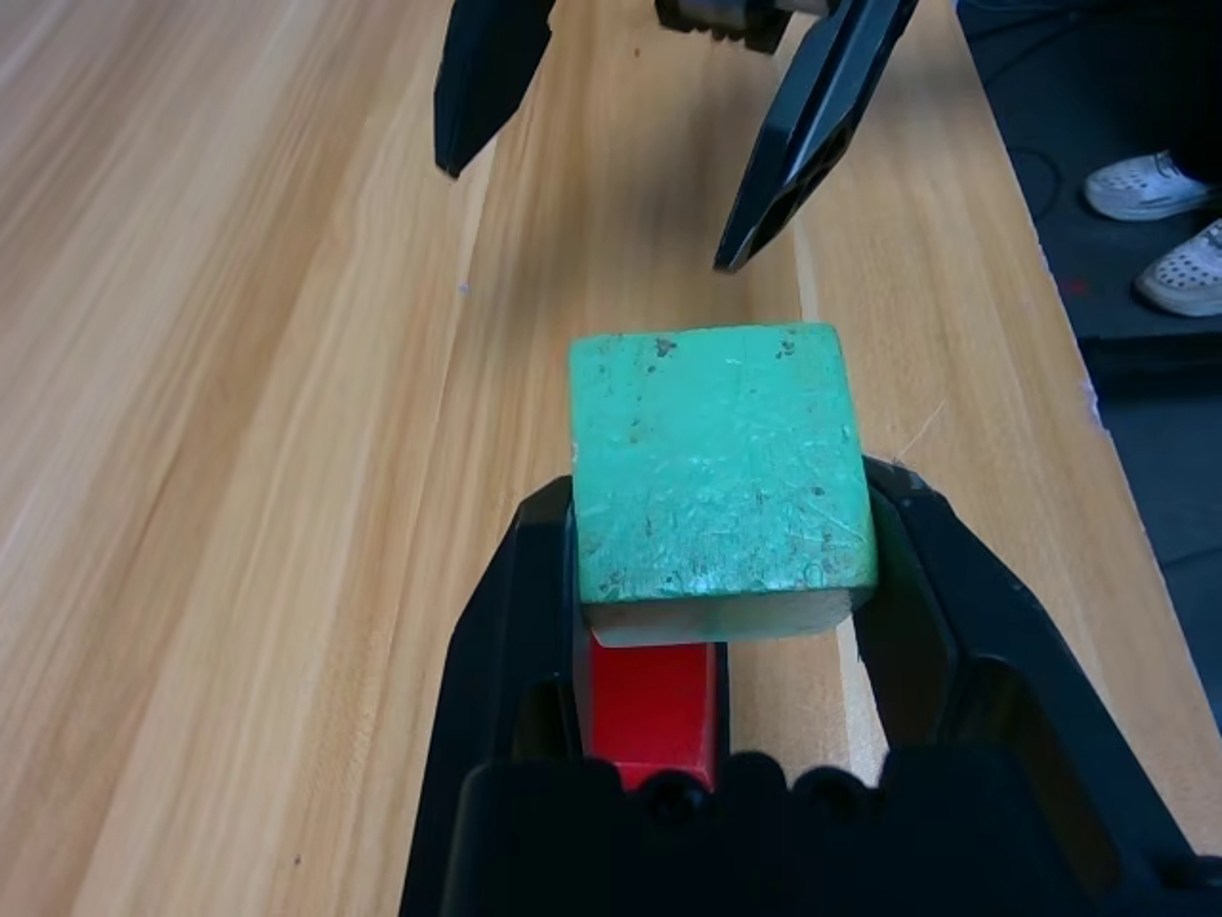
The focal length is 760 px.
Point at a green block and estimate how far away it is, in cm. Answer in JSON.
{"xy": [722, 497], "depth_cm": 10.0}
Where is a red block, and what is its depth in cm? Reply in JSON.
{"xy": [655, 692], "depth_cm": 18.1}
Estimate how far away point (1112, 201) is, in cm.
132.1
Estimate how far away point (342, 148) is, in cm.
39.2
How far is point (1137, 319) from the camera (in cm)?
121.7
